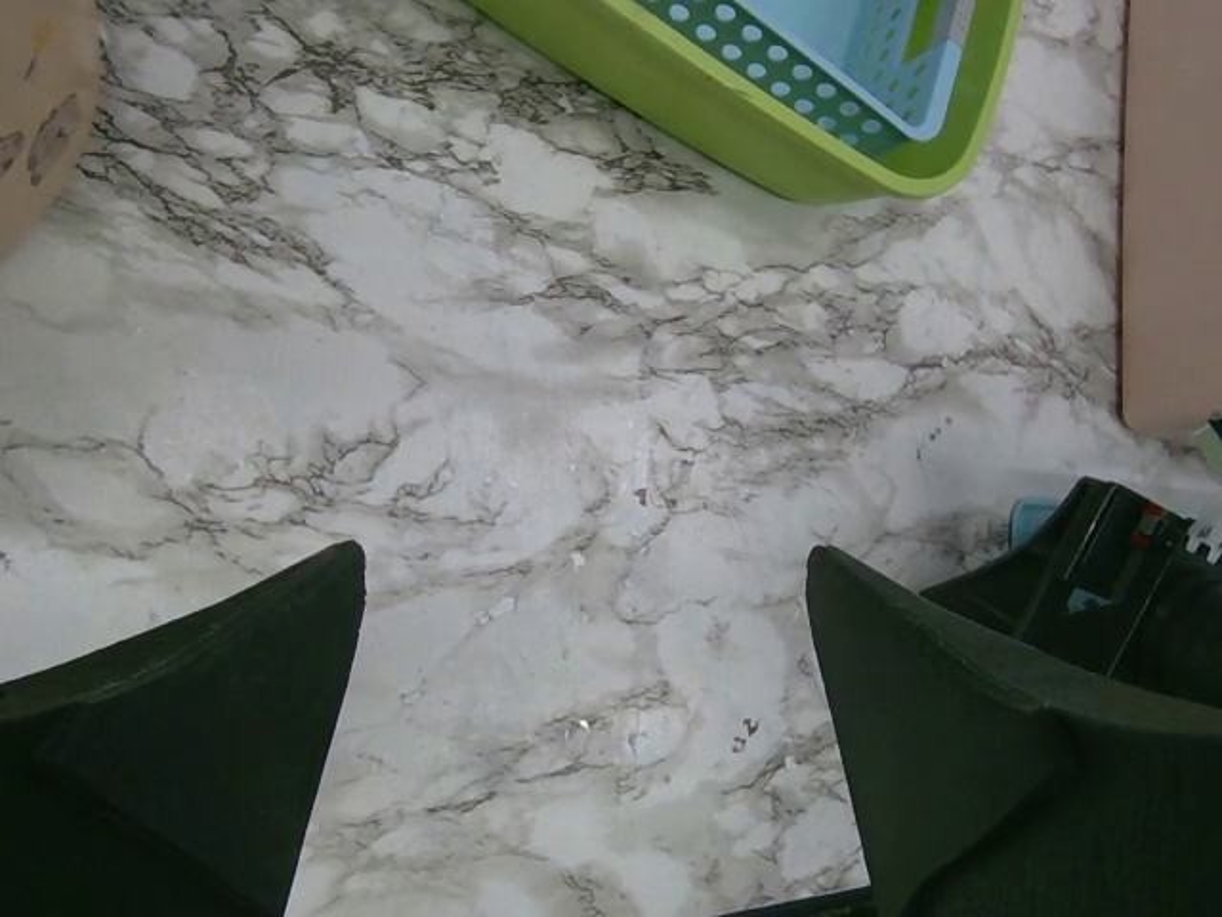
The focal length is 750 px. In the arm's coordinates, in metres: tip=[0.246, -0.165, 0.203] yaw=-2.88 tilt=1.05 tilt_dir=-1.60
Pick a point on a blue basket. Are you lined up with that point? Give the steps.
Blue basket: at (867, 67)
Going straight down, the gripper lands at: (400, 555)
Gap right in the image: about 0.240 m
Gap up in the image: about 0.272 m
Image right, in the arm's axes = (cos(yaw), sin(yaw)) = (cos(-2.88), sin(-2.88)) = (-0.966, -0.259)
Image up, in the arm's axes = (-sin(yaw), cos(yaw)) = (0.259, -0.966)
Move = gap right * image right + gap up * image up = 0.240 * (-0.966, -0.259) + 0.272 * (0.259, -0.966) = (-0.161, -0.325) m
Goal = tip + move = (0.246, -0.165) + (-0.161, -0.325) = (0.085, -0.490) m
Length of the move = sqrt((-0.161)^2 + (-0.325)^2) = 0.363 m
Lined up (within 0.02 m)? 0.363 >= 0.02, so no
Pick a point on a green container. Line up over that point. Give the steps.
Green container: at (613, 42)
Going straight down, the gripper lands at: (400, 555)
Gap right in the image: about 0.071 m
Gap up in the image: about 0.219 m
Image right, in the arm's axes = (cos(yaw), sin(yaw)) = (cos(-2.88), sin(-2.88)) = (-0.966, -0.259)
Image up, in the arm's axes = (-sin(yaw), cos(yaw)) = (0.259, -0.966)
Move = gap right * image right + gap up * image up = 0.071 * (-0.966, -0.259) + 0.219 * (0.259, -0.966) = (-0.012, -0.230) m
Goal = tip + move = (0.246, -0.165) + (-0.012, -0.230) = (0.234, -0.395) m
Length of the move = sqrt((-0.012)^2 + (-0.230)^2) = 0.230 m
Lined up before the move (within 0.02 m)? 0.230 >= 0.02, so no
